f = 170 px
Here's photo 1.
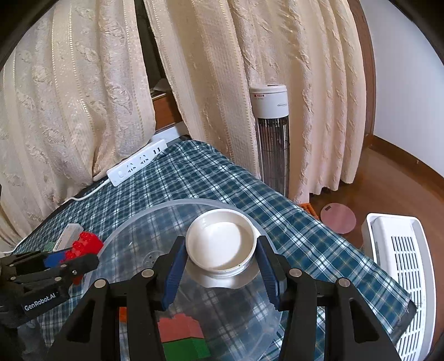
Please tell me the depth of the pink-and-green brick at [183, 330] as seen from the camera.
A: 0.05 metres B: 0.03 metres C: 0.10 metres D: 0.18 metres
C
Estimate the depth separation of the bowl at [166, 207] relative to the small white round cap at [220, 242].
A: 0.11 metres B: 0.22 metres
A
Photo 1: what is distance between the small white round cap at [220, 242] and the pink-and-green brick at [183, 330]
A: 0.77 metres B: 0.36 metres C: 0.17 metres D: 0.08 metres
D
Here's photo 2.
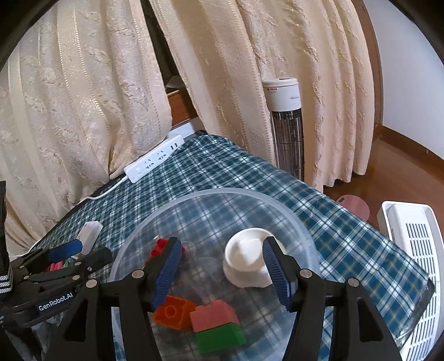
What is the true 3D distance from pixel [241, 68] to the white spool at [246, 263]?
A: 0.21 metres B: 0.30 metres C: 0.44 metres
C
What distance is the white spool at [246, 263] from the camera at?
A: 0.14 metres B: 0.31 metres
A
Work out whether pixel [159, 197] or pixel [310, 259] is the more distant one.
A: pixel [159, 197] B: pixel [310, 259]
A
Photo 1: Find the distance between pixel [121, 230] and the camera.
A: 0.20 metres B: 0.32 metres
A
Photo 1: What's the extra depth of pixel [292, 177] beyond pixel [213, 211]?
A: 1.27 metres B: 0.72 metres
B
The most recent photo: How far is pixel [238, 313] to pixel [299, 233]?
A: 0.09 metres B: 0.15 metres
A
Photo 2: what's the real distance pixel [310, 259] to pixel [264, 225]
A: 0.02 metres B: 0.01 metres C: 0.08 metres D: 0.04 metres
C
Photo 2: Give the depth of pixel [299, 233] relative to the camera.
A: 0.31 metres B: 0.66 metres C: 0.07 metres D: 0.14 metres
D
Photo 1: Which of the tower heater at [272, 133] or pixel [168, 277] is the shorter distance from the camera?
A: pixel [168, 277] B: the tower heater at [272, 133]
A
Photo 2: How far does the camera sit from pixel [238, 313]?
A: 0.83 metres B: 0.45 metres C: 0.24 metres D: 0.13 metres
D
